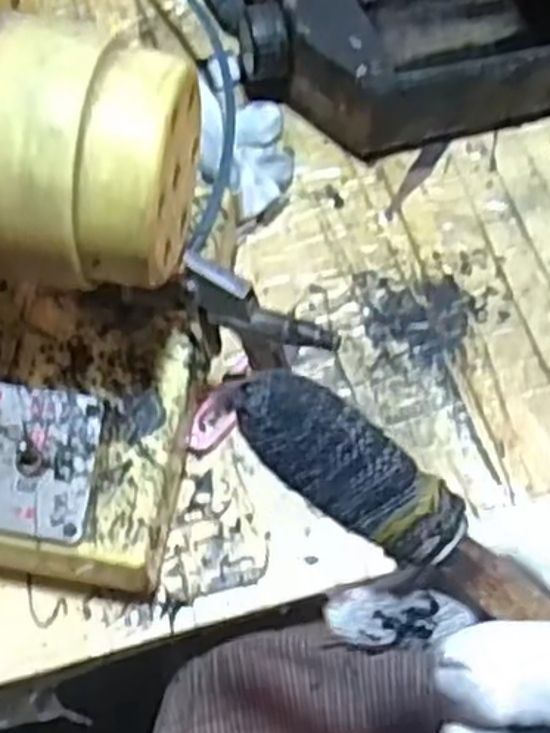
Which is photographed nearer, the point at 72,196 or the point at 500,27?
the point at 72,196

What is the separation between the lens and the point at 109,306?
469mm

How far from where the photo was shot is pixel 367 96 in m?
0.538

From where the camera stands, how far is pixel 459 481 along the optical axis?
1.576 ft

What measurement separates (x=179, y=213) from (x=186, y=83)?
0.053 meters

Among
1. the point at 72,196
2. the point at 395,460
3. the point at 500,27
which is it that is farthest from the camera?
the point at 500,27

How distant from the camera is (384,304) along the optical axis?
536 mm

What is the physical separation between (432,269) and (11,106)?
28.8 centimetres

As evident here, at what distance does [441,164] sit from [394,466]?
0.367 metres

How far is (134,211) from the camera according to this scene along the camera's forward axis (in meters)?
0.342

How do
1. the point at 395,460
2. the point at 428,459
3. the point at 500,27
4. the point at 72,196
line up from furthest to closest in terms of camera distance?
the point at 500,27, the point at 428,459, the point at 72,196, the point at 395,460

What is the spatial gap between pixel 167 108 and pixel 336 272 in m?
0.222

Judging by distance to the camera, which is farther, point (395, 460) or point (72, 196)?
point (72, 196)

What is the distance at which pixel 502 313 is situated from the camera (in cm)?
53.5

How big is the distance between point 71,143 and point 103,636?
0.241 meters

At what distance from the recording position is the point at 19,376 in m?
0.453

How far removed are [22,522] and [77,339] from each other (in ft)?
0.324

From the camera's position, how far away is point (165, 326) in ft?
1.515

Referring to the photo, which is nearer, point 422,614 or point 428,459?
point 422,614

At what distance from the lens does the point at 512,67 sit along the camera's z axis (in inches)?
21.82

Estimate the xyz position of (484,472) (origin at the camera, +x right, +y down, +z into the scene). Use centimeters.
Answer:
(10.9, 5.6, 48.6)

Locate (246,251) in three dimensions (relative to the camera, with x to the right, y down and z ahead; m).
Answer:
(-0.017, -0.067, 0.553)

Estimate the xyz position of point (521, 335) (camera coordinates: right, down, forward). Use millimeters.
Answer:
(137, -16, 528)
